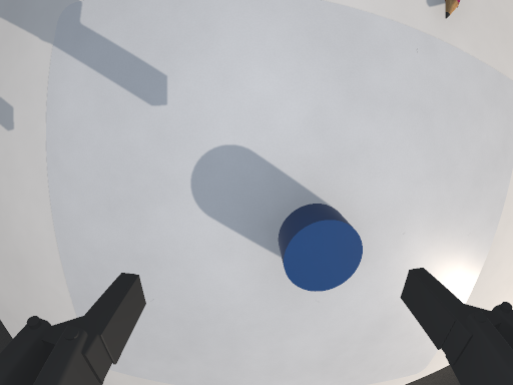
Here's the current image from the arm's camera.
Does the cylinder sit on the left-hand side of the gripper in this picture?
No.
In the image, to point at the spot at (101, 71), up or down for the end effector?
up
What lateral offset do the fingertips have to make up to be aligned with the spot at (462, 233), in centimeters? Roughly is fine.
right 14
How do I reposition the tool tip sideways and up or down so it's aimed at the spot at (80, 204), in centimeters? Roughly is fine.
left 11, then up 2
How far must the arm move sideways so the gripper is aligned with the spot at (101, 71), in centimeters? Roughly is fine.
left 9
how far forward must the claw go to be level with the cylinder
[centimeters] Roughly is fine. Just the number.
3
